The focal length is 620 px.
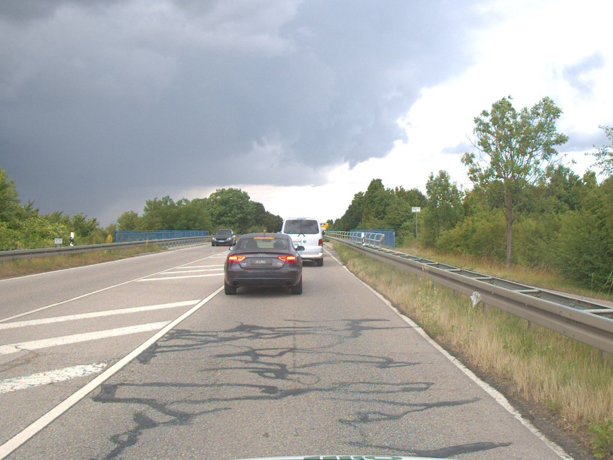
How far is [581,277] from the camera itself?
1689 cm

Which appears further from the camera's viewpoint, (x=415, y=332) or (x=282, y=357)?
(x=415, y=332)

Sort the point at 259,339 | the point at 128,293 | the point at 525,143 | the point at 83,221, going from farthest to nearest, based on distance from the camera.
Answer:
the point at 83,221, the point at 525,143, the point at 128,293, the point at 259,339

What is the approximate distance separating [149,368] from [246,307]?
5.48 meters

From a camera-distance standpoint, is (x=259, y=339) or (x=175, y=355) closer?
(x=175, y=355)

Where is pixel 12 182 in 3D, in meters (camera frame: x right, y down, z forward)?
(-14.32, -2.19, 30.45)

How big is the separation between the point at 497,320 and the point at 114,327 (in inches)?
229

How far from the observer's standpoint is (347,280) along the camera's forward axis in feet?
60.9

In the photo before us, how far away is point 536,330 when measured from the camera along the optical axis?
25.2 feet

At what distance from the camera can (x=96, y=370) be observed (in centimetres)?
683

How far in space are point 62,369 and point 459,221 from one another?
27407 millimetres

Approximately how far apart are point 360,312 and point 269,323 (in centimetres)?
209

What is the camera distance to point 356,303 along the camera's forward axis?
1272 centimetres

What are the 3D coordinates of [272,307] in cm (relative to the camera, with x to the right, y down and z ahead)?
(-69, 146, 1237)

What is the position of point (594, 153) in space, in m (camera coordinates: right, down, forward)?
(6.50, -1.63, 13.79)

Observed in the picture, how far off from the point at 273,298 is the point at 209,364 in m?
6.57

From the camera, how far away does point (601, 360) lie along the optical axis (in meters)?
5.95

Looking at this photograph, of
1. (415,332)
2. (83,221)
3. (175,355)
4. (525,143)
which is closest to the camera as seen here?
(175,355)

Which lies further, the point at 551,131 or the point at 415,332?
the point at 551,131

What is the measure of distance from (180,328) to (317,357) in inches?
114

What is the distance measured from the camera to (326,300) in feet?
44.1

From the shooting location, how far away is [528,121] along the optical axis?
2231 cm

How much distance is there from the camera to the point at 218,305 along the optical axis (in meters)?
12.7
